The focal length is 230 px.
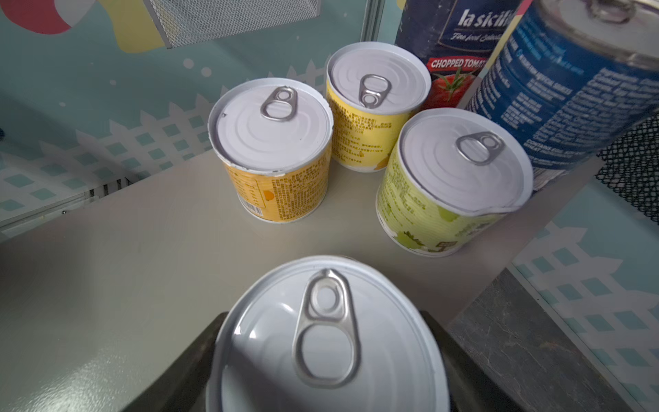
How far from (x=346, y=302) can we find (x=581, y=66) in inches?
5.88

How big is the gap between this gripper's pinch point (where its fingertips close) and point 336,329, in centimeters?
2.1

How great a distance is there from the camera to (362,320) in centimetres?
7.7

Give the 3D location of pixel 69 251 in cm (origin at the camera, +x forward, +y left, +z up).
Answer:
(15.7, 17.4, -3.5)

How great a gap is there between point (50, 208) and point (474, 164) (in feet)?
2.763

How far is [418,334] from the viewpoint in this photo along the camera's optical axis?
7.4 centimetres

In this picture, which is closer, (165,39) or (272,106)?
(272,106)

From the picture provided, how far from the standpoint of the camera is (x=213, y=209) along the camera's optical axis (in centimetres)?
17.7

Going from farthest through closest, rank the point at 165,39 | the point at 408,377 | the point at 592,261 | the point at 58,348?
the point at 592,261, the point at 165,39, the point at 58,348, the point at 408,377

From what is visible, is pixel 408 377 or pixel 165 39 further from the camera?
pixel 165 39

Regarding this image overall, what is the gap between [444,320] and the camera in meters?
0.147

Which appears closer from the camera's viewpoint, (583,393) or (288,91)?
(288,91)

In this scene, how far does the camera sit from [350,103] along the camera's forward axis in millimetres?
150

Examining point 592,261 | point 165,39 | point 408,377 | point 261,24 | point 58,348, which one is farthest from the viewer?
point 592,261

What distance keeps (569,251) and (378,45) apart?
1.775ft

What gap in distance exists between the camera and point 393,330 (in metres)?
0.076

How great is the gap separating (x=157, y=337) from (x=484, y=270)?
0.216 metres

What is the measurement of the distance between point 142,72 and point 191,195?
43.9 cm

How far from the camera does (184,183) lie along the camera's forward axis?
0.614 ft

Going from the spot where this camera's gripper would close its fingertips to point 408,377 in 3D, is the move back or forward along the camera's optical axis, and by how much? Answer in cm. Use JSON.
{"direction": "back", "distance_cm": 2.4}

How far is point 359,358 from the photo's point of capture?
7.3 cm

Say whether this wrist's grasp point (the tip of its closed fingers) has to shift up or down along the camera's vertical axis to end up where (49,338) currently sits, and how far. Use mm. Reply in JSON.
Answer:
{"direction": "down", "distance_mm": 27}

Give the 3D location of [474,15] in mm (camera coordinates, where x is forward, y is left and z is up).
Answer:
(145, -95, 106)

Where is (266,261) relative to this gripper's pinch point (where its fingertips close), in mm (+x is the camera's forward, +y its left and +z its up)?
(66, 39, 8)

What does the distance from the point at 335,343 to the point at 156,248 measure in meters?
0.149

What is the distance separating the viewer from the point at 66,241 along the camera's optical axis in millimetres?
160

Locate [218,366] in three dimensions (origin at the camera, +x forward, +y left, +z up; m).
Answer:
(0.074, 0.034, -0.051)
